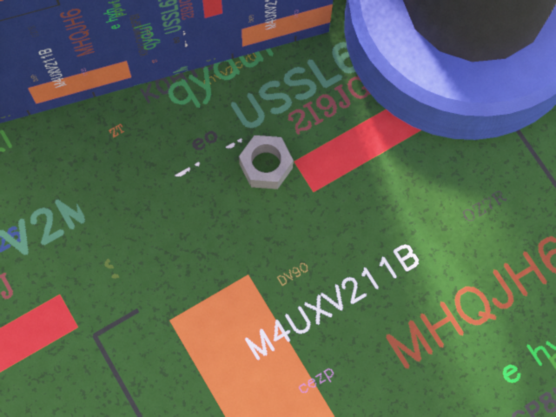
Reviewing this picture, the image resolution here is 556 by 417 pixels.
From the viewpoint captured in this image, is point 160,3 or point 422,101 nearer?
point 160,3

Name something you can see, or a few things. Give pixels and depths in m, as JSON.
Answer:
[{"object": "nut", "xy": [268, 147], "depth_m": 0.460}]

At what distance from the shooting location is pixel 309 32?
47.6 cm

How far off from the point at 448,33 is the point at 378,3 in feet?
0.121

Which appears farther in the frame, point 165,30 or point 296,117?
point 296,117

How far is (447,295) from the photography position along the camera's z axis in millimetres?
450

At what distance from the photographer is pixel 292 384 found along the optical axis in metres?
0.439

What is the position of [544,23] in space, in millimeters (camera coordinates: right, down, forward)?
(105, -73, 439)

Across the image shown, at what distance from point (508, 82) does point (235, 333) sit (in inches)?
5.78

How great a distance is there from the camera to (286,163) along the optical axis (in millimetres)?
454

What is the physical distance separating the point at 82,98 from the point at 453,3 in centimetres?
16.2

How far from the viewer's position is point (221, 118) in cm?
47.1

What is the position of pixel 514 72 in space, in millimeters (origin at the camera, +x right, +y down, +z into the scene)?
(94, -54, 440)

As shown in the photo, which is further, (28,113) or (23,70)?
(28,113)

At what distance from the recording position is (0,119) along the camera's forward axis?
1.524ft

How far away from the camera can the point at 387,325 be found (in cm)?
44.7

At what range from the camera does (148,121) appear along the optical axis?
0.470 m

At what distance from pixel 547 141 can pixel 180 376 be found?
7.16 inches
